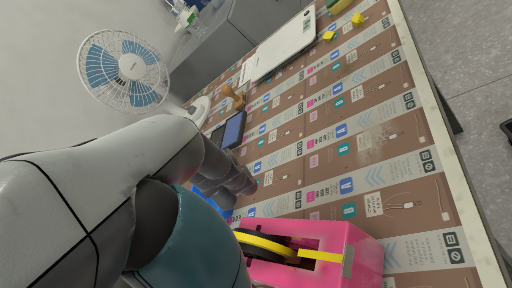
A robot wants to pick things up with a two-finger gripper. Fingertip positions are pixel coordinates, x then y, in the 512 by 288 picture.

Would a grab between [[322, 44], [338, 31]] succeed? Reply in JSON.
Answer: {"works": true}

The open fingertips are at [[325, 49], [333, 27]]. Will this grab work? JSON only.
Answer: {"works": true}

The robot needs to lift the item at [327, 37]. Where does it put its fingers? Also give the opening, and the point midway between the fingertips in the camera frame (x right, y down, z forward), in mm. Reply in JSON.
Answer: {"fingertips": [[317, 48], [342, 26]], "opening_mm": 68, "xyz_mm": [168, -240, 647]}

